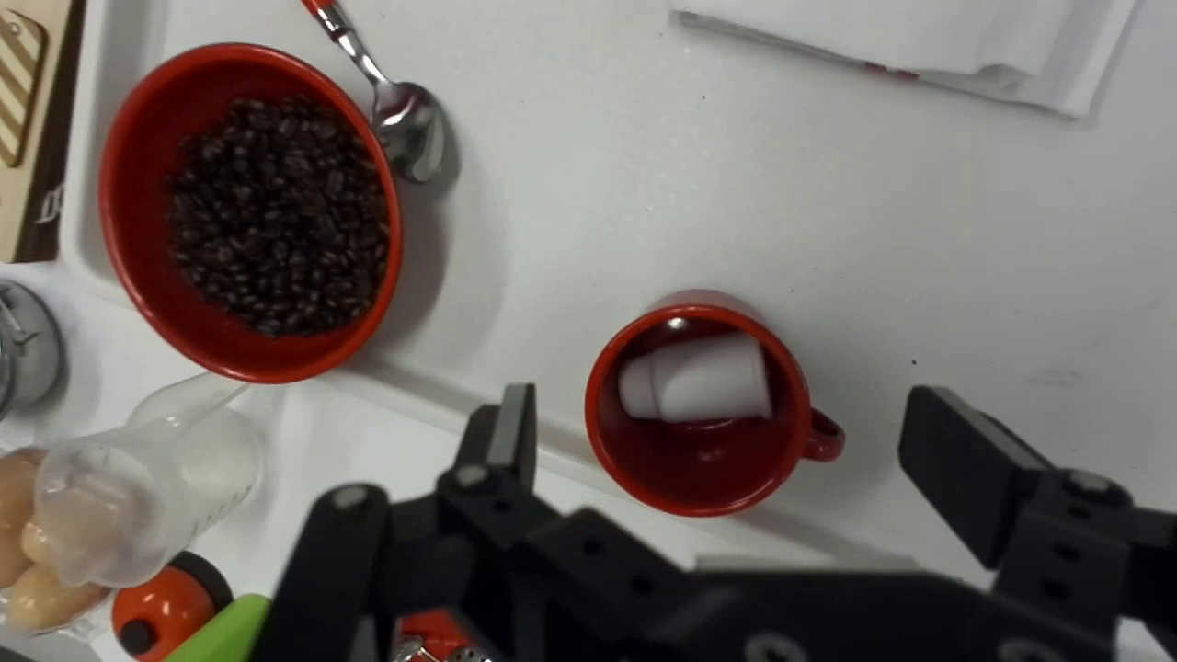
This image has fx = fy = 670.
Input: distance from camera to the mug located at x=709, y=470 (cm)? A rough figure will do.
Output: 33 centimetres
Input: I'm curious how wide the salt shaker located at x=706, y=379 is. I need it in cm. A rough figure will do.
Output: 4 centimetres
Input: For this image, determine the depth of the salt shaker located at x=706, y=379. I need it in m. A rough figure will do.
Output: 0.32 metres
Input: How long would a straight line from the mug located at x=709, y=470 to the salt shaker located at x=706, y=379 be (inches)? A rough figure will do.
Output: 2 inches
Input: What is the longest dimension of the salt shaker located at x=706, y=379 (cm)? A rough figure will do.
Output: 7 centimetres
